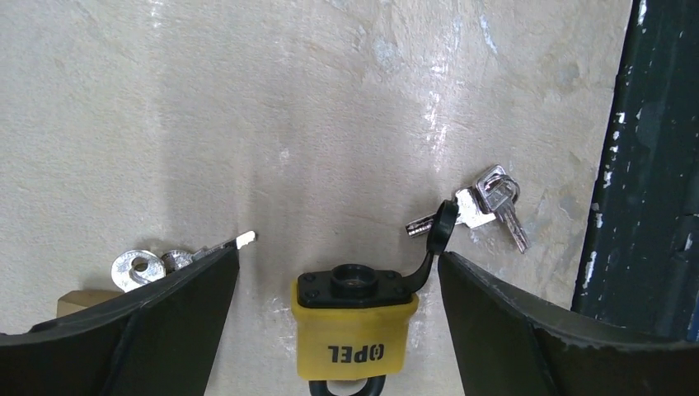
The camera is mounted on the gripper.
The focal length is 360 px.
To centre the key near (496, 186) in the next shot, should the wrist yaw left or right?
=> Right
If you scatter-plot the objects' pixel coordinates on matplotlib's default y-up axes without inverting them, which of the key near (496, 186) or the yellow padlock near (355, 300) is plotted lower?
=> The key
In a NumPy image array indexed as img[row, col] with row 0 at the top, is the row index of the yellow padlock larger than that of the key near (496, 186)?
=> Yes
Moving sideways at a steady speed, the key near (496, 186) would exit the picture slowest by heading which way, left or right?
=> Left
